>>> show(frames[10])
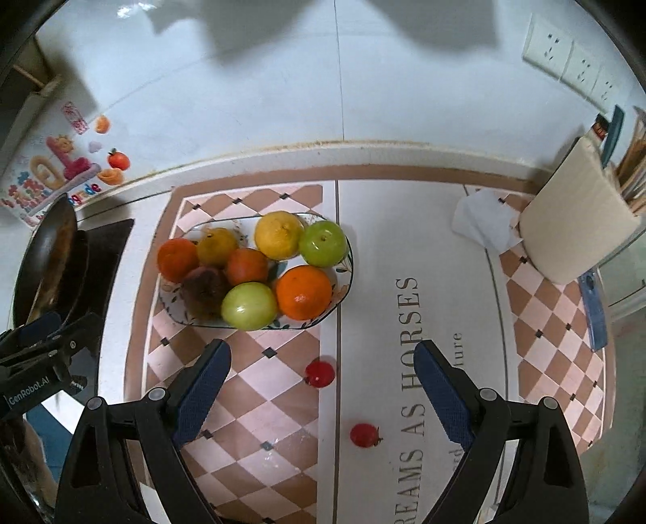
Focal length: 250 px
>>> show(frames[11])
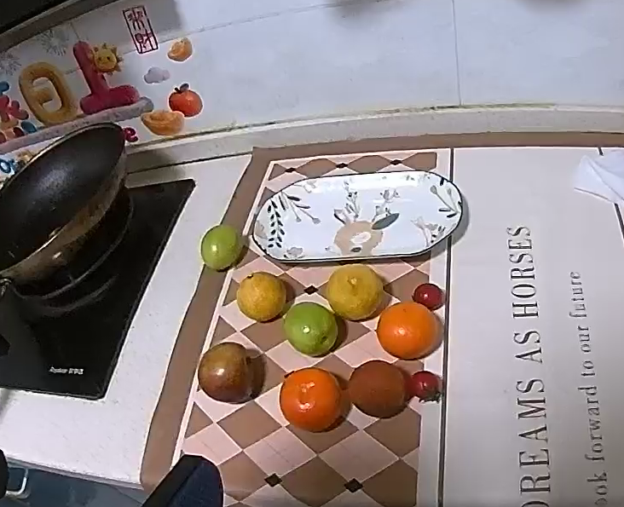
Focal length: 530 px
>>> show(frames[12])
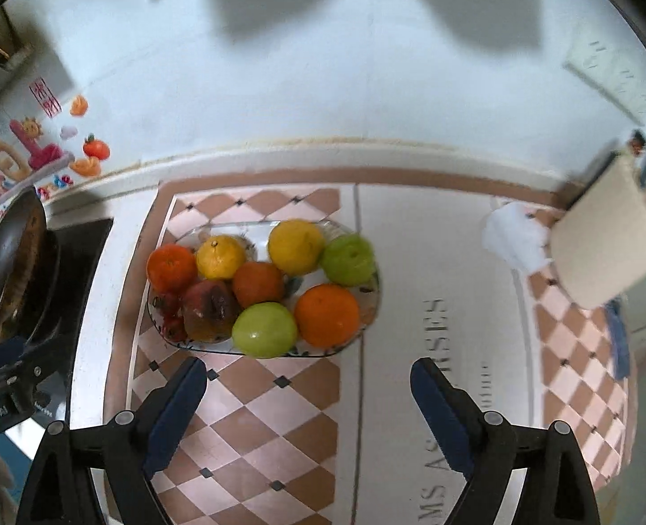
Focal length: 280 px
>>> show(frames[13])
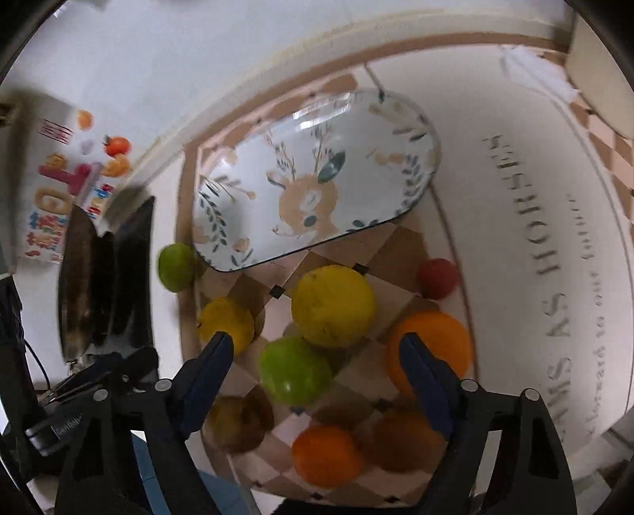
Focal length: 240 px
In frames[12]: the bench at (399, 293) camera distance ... 31.6 centimeters
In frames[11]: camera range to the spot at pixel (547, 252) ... 59.5 centimeters
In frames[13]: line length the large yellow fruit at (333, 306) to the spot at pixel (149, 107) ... 41.0 centimeters
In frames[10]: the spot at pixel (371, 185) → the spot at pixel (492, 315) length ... 27.2 centimeters
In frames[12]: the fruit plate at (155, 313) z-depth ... 28.5 centimeters
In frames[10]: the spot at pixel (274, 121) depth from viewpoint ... 33.1 centimeters
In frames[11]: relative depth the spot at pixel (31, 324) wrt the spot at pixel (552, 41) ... 11.7 centimeters
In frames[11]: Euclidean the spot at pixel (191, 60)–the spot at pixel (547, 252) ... 61.1 centimeters
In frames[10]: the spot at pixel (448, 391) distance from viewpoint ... 7.5 centimeters
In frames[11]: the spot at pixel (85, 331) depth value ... 71.5 centimeters
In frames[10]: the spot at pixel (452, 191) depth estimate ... 36.7 centimeters
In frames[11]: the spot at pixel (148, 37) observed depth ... 77.5 centimeters
